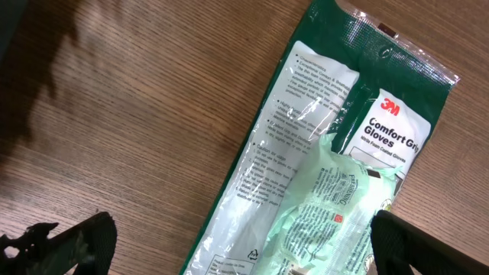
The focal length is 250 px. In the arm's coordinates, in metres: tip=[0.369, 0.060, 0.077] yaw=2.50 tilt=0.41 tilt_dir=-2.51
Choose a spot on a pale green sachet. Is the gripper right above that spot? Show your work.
Pale green sachet: pixel (340, 190)
Where the gripper would land: (228, 176)
Gap right in the image ≈ 0.065 m
Gap up in the image ≈ 0.000 m
Image right, in the arm's axes = (cos(yaw), sin(yaw)) = (cos(2.50), sin(2.50)) = (-0.801, 0.598)
Image up, in the arm's axes = (-sin(yaw), cos(yaw)) = (-0.598, -0.801)
Move = gap right × image right + gap up × image up = 0.065 × (-0.801, 0.598) + 0.000 × (-0.598, -0.801) = (-0.052, 0.039) m
New position = tip + move = (0.369, 0.060) + (-0.052, 0.039) = (0.317, 0.099) m
Length of the move = √((-0.052)² + 0.039²) = 0.065 m
Lined up (within 0.02 m)? 0.065 ≥ 0.02, so no
